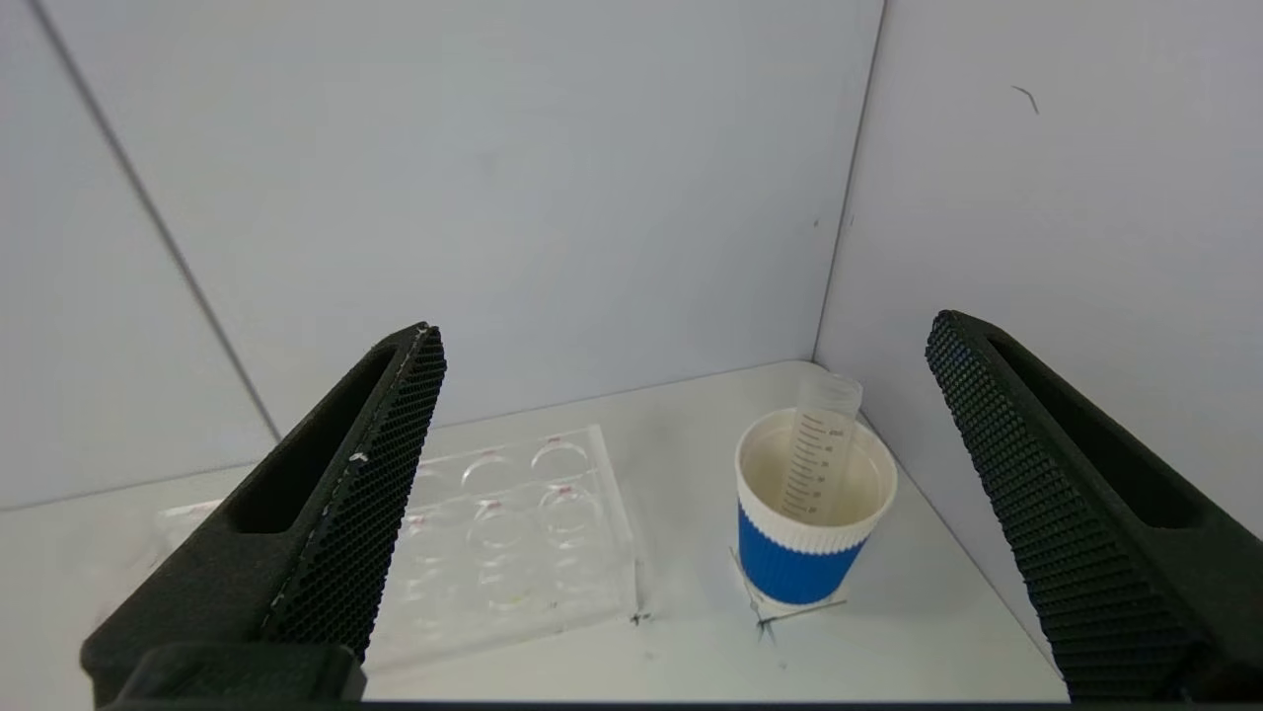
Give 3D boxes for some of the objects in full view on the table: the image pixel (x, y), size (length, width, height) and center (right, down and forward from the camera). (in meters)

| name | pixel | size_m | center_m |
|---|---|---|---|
| blue and white cup | [791, 563] | [0.076, 0.065, 0.091] | [0.089, 0.091, 0.341] |
| clear plastic well plate | [507, 543] | [0.141, 0.086, 0.066] | [-0.075, 0.102, 0.354] |

